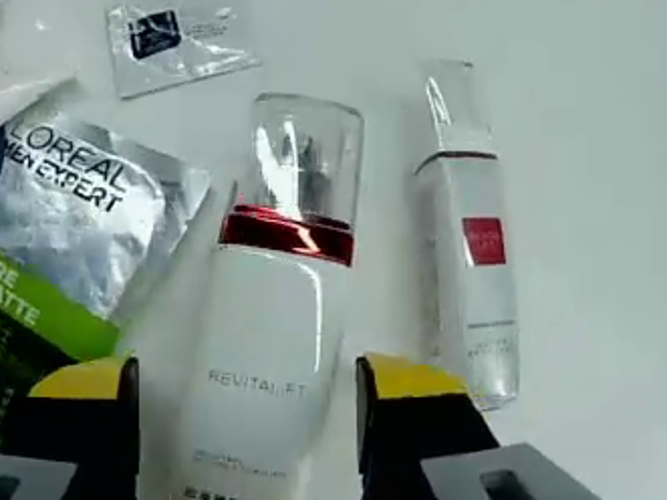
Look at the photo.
Q1. Tell me the distance from the camera to the spot at (x=579, y=251). Answer in a sentence.
A1. The image puts the spot at (x=579, y=251) at a depth of 6.7 inches.

Q2. What distance separates the spot at (x=561, y=420) from the camera? Answer in a sentence.
A2. As far as I can tell, the spot at (x=561, y=420) is 6.0 inches from the camera.

Q3. In terms of depth, which comes first from the camera: the spot at (x=500, y=184) or the spot at (x=271, y=295)? Answer in a sentence.
A3. Between the spot at (x=500, y=184) and the spot at (x=271, y=295), the one more in the foreground is the spot at (x=271, y=295).

Q4. Tell me how far it is between the spot at (x=561, y=420) and the spot at (x=500, y=184). Answer in a sentence.
A4. The segment joining the spot at (x=561, y=420) and the spot at (x=500, y=184) has a length of 4.1 inches.

Q5. Not the pixel distance, the real one: how far is the spot at (x=271, y=295) from the spot at (x=77, y=335)? Answer in a sentence.
A5. Going straight from the spot at (x=271, y=295) to the spot at (x=77, y=335) covers 2.9 inches.

Q6. The spot at (x=228, y=327) is less than 2 inches from camera, true?
A6. No

